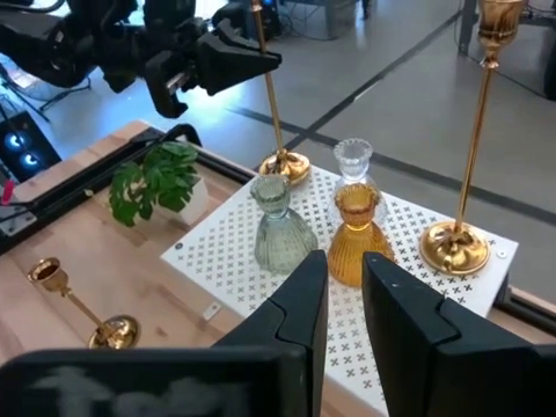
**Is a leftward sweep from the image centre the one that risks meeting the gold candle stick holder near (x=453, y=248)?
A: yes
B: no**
B

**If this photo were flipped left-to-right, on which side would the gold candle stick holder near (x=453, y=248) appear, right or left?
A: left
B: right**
A

